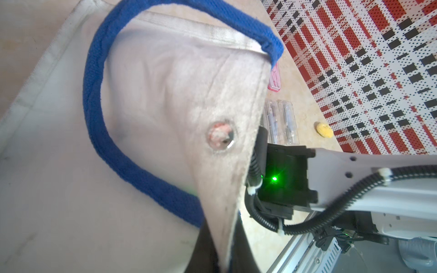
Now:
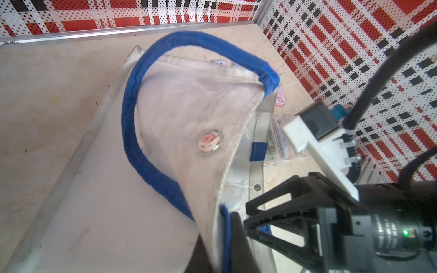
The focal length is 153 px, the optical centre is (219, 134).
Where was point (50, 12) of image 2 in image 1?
out of view
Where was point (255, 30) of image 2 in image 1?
[258, 6]
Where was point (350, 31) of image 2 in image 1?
[357, 18]
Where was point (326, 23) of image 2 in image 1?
[334, 6]
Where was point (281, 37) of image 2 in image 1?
[284, 19]
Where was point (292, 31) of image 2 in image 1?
[297, 12]
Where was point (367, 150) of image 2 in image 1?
[356, 146]
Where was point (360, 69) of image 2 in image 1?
[361, 61]
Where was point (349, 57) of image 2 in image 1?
[352, 47]
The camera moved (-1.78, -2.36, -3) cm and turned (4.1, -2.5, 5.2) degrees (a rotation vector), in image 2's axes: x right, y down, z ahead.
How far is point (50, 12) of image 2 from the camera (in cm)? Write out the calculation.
Same point in image 1: out of view, so can't triangulate
Depth by eye ≈ 34.9 cm
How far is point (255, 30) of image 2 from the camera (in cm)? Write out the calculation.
Same point in image 1: (258, 6)
Lens distortion: small, but non-square pixels can throw off triangulation
Depth by eye ≈ 69.1 cm
